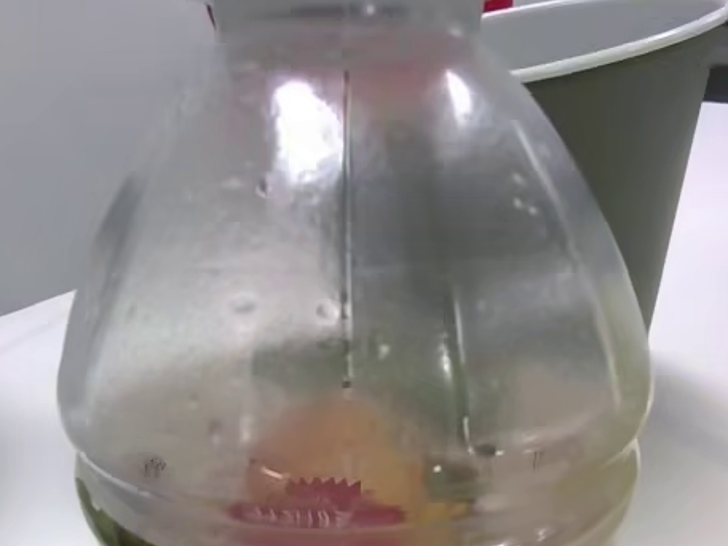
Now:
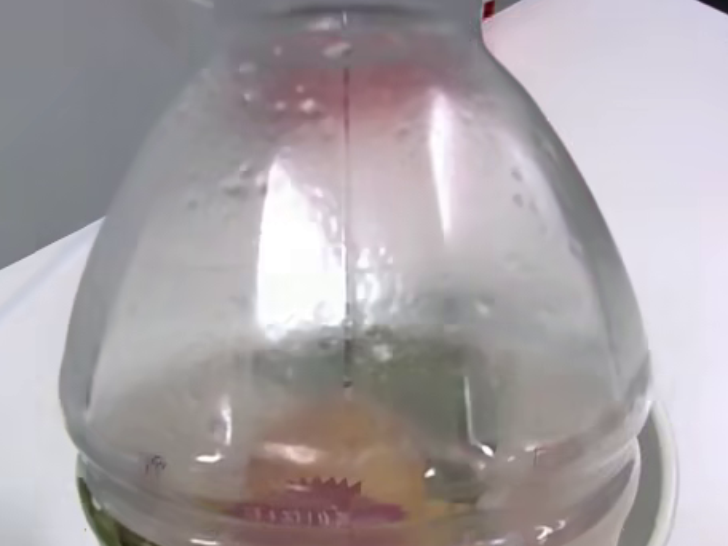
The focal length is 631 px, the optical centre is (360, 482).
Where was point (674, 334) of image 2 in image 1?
[717, 255]
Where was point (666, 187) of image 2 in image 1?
[689, 186]
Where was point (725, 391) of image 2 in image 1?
out of view
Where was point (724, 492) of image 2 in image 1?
out of view
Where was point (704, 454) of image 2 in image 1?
out of view
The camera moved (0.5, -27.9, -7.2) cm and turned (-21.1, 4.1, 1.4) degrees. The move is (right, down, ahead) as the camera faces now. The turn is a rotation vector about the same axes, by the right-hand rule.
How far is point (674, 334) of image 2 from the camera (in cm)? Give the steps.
Same point in image 1: (717, 255)
Lens distortion: small
With the camera's turn undone = (717, 255) rotated by (21.1, -4.1, -1.4) degrees = (726, -57)
Parallax in y = -57 − 334 = -391 px
Pixels from centre = -57 − 482 = -539 px
Depth = (focal length × move down − pixels from centre × move ahead) ÷ parallax = (631 × (-27.9) − (-539) × (-7.2)) ÷ (-391) = (-17604.9 − 3880.8) ÷ (-391) = -21485.7 ÷ (-391) = 55.0 cm
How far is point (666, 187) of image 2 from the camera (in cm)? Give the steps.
Same point in image 1: (689, 186)
Lens distortion: small
With the camera's turn undone = (689, 186) rotated by (21.1, -4.1, -1.4) degrees = (709, -165)
Parallax in y = -165 − 187 = -352 px
Pixels from centre = -165 − 482 = -647 px
Depth = (focal length × move down − pixels from centre × move ahead) ÷ parallax = (631 × (-27.9) − (-647) × (-7.2)) ÷ (-352) = (-17604.9 − 4658.4) ÷ (-352) = -22263.3 ÷ (-352) = 63.2 cm
